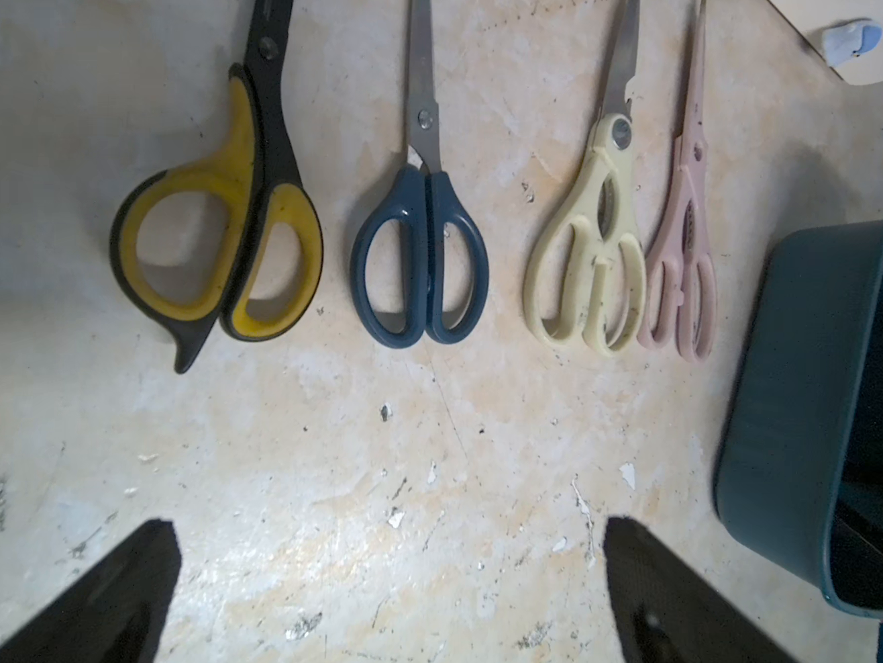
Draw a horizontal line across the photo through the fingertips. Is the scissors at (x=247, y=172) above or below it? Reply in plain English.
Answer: The scissors at (x=247, y=172) appears above the fingertips in the photo.
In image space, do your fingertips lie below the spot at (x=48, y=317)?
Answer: Yes.
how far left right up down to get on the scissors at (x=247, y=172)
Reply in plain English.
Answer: 5.1 centimeters to the left and 5.1 centimeters up, roughly.
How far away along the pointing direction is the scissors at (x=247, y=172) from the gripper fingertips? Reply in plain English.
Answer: 8.9 centimeters forward.
